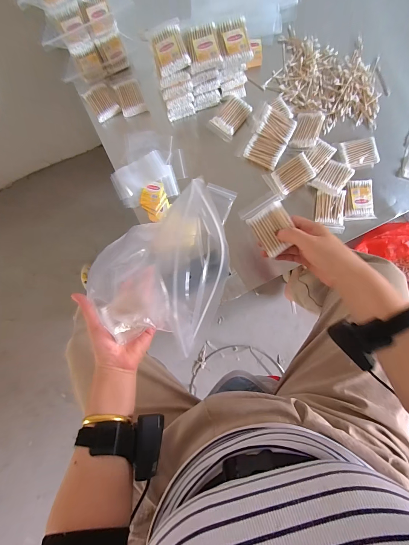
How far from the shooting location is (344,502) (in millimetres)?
175

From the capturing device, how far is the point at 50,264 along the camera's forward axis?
3.404 ft

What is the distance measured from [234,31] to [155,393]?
0.655 meters

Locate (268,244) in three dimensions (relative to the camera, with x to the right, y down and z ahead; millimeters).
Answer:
(99, -44, 413)

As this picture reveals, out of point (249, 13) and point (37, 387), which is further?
point (37, 387)

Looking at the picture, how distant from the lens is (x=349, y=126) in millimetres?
568

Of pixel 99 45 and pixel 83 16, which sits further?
pixel 99 45

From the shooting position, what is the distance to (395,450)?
38.2 cm

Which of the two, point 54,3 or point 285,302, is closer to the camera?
point 54,3

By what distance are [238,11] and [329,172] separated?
0.408 metres

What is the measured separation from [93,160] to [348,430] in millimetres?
1109

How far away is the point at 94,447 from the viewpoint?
321 mm

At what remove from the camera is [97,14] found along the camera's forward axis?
19.49 inches

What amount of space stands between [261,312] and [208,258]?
2.263 ft

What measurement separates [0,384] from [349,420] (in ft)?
3.686

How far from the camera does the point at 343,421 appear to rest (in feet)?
1.292

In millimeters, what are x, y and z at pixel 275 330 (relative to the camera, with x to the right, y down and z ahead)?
(250, 203, 947)

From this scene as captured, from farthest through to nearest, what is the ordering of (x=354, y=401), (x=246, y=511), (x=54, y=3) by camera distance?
(x=54, y=3)
(x=354, y=401)
(x=246, y=511)

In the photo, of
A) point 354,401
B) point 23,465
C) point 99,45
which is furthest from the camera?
point 23,465

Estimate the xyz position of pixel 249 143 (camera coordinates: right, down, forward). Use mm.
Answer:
(93, -267, 558)

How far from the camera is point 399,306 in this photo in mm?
310

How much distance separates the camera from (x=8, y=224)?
100.2cm

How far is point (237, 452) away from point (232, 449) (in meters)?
0.011
